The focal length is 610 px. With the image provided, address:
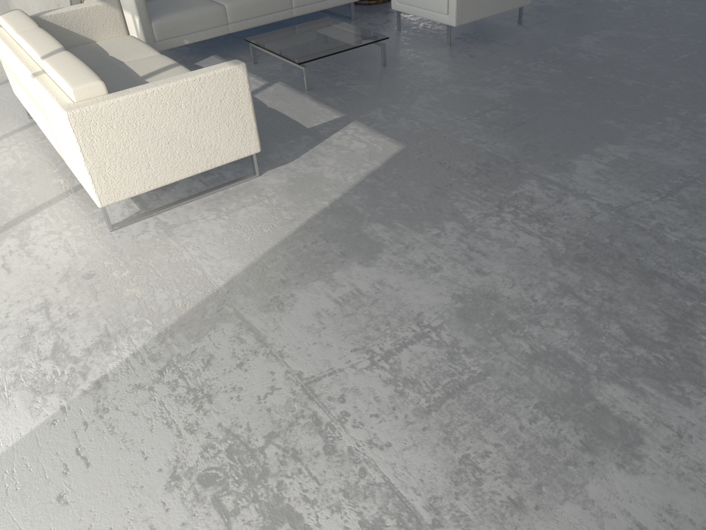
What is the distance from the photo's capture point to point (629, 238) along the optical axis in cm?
246

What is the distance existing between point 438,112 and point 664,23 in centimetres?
230

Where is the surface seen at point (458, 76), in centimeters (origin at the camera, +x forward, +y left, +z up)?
(403, -69, 124)

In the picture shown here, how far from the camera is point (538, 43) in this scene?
4.46 metres

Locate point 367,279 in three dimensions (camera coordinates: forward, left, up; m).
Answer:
(2.37, -0.05, -0.05)

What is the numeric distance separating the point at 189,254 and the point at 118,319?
0.44 meters

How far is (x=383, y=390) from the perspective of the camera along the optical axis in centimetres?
191

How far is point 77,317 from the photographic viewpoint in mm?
2312

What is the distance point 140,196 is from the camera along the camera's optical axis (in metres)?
3.03

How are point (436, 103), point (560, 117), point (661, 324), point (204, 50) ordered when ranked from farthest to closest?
point (204, 50) → point (436, 103) → point (560, 117) → point (661, 324)

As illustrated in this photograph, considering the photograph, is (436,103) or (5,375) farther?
(436,103)

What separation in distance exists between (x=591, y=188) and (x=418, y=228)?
0.85 m

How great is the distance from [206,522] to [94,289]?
1212mm

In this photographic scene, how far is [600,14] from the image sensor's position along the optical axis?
492cm

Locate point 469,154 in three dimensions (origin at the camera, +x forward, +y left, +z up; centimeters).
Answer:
(314, -60, 57)

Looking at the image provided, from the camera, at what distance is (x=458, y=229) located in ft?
8.53

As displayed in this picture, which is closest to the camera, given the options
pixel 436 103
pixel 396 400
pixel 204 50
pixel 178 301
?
pixel 396 400

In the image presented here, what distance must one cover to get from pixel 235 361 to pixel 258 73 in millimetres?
2868

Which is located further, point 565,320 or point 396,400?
point 565,320

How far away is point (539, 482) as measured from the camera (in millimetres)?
1619

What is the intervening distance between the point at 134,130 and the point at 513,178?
5.68ft

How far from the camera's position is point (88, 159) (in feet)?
8.28

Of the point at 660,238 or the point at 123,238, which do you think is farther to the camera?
the point at 123,238
